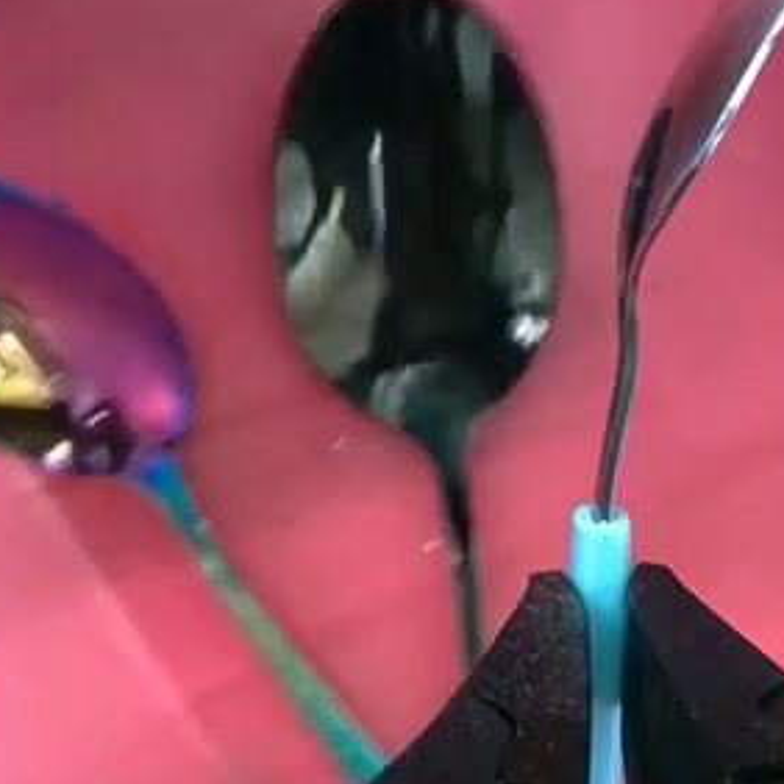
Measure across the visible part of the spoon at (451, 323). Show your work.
Real span ≈ 3.7 cm
Endpoints: (293, 323), (549, 323)
Span in the image = 549 - 293 = 256 px
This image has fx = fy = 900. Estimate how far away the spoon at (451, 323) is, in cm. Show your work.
Depth = focal length × real span / span in the image = 900 × 3.7 / 256 = 13.0 cm
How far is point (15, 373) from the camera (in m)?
0.120
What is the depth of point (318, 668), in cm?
16.2
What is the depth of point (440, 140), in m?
0.121
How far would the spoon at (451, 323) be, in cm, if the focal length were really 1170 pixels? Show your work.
Depth = focal length × real span / span in the image = 1170 × 3.7 / 256 = 16.9 cm
